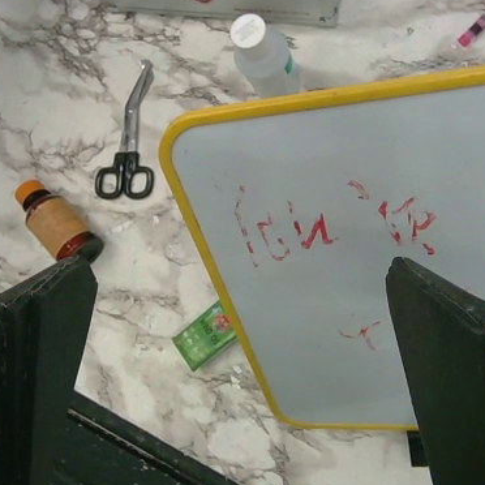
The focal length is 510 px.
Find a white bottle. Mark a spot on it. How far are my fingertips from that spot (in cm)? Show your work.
Where the fingertips would meet: at (236, 270), depth ≈ 14.9 cm
White bottle: at (262, 56), depth ≈ 39.9 cm
Ahead = object depth − fingertip depth = 39.9 − 14.9 = 25.0 cm
Right of the fingertips ≈ 1.0 cm
Down from the fingertips ≈ -13.4 cm
Total distance = √(ahead² + right² + down²) = √(25.0² + 1.0² + (-13.4)²) = 28.4 cm
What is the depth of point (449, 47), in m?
0.445
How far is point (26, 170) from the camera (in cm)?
54.4
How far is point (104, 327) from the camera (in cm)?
48.2
